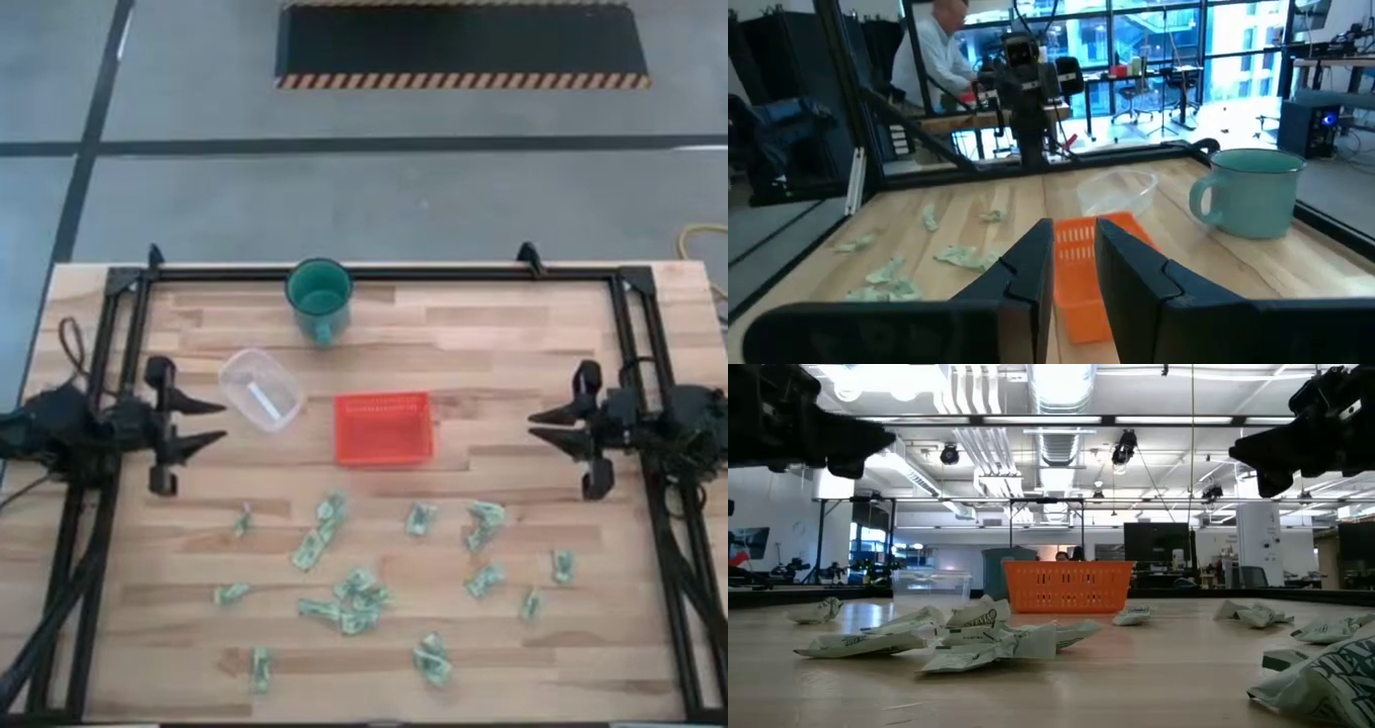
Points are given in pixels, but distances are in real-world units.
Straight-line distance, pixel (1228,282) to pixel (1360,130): 393 cm.
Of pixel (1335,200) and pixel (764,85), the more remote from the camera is pixel (764,85).
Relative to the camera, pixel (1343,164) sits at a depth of 286 cm.
